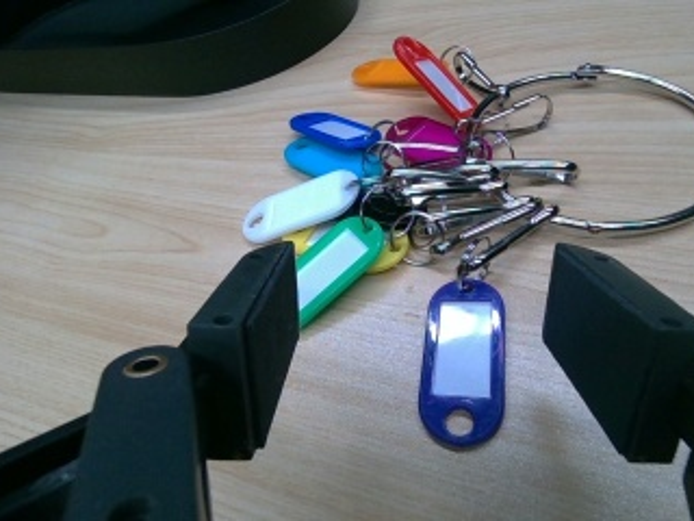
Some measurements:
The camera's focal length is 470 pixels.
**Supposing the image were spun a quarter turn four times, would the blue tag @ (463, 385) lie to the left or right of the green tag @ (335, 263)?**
Right.

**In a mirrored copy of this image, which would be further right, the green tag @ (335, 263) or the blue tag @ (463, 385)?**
The green tag.

